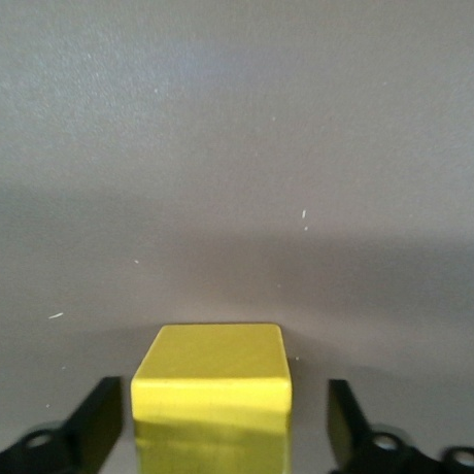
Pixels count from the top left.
Determine whether the block at (213,397) is within 8 centimeters of the end-effector fingertips. (Y/N)
Answer:
Y
